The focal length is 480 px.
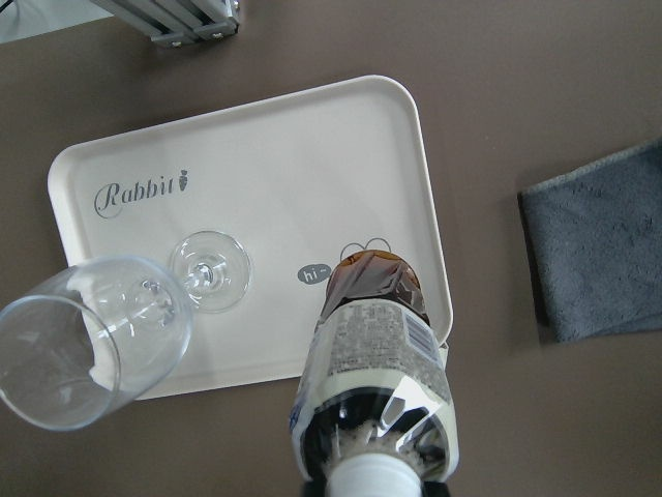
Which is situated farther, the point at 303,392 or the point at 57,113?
the point at 57,113

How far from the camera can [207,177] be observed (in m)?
0.391

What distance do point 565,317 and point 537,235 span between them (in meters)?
0.064

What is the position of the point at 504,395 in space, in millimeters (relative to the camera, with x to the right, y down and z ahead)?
(141, 122, 394)

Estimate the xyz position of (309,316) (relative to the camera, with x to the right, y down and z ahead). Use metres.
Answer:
(-0.019, 0.058, 0.399)

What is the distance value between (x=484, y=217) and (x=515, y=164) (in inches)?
1.84

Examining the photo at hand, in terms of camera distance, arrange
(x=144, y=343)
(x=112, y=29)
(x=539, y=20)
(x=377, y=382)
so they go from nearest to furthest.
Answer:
(x=377, y=382)
(x=144, y=343)
(x=539, y=20)
(x=112, y=29)

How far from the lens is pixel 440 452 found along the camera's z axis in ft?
0.440

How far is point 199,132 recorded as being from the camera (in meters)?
0.386

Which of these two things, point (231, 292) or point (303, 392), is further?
point (231, 292)

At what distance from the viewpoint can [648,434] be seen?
38.6cm

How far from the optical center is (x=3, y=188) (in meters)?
0.411

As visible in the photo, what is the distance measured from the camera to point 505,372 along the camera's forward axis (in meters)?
0.391

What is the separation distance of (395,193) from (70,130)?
274 millimetres

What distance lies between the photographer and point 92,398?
0.700 feet

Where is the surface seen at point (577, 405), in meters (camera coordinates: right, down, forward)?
(0.200, 0.129, 0.389)

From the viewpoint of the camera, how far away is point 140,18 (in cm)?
32.0

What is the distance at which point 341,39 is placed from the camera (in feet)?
1.199

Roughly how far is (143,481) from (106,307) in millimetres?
304

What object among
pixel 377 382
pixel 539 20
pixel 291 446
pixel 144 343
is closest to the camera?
pixel 377 382

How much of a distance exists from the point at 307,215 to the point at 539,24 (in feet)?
0.733

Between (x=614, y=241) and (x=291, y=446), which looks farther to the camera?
(x=291, y=446)
